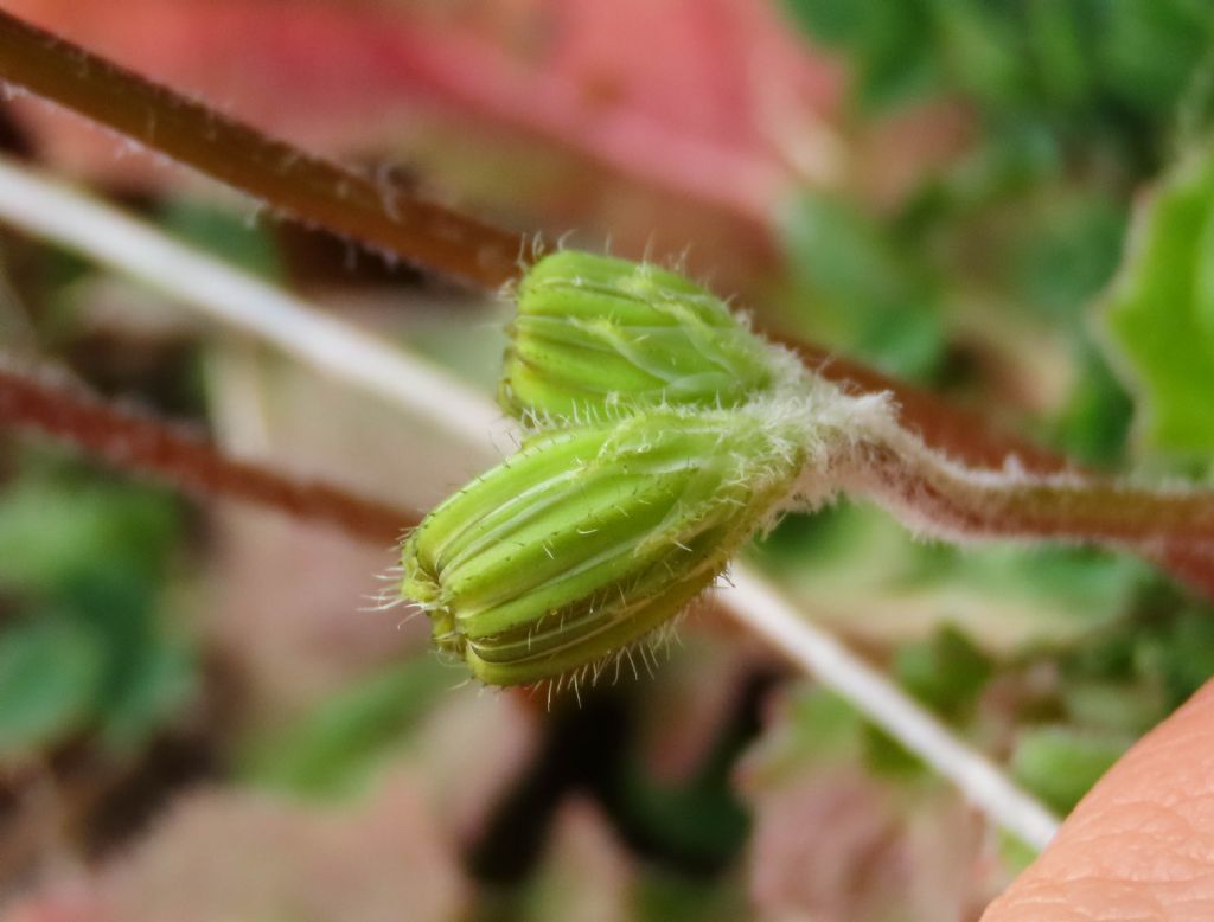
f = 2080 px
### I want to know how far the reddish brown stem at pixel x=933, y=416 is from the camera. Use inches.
3 inches

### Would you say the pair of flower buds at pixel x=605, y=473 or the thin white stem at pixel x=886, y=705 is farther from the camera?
the thin white stem

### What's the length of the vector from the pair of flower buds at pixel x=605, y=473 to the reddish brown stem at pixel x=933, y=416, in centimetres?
2 centimetres

